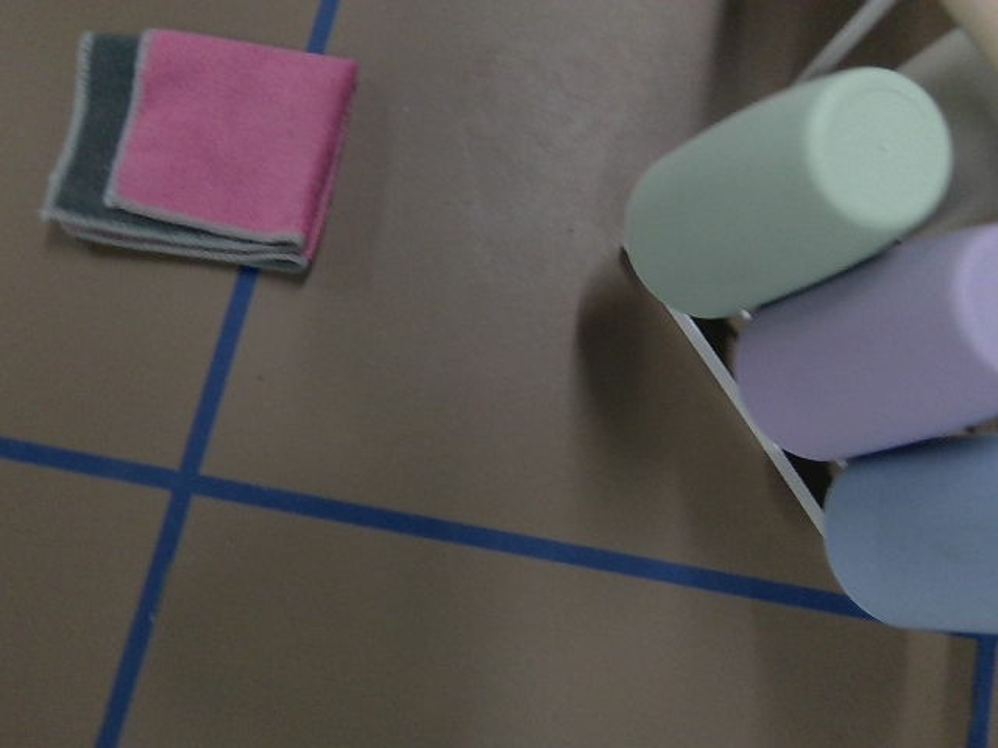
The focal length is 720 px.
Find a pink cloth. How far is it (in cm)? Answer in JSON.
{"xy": [237, 123], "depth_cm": 36.3}
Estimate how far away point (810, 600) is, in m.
0.352
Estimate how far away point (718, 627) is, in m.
0.348
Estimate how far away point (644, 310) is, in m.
0.372
